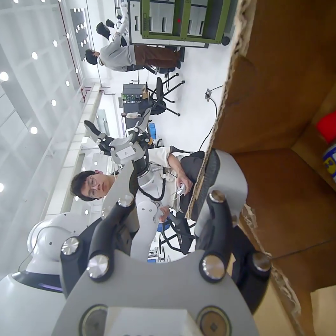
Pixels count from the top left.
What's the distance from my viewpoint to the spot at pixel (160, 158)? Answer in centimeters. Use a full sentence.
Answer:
The spot at pixel (160, 158) lies at roughly 105.3 centimeters from the camera.
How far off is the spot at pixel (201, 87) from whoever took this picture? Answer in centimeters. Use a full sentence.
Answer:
The z-distance from the camera to the spot at pixel (201, 87) is 195.7 centimeters.
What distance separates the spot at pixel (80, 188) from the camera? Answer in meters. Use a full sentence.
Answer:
The camera is separated from the spot at pixel (80, 188) by 0.862 meters.
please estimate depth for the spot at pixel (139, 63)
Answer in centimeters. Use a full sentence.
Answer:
From where the picture was taken, the spot at pixel (139, 63) is about 231.9 centimeters away.
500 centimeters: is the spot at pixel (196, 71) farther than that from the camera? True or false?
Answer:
false
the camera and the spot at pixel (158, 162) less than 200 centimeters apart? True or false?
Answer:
true
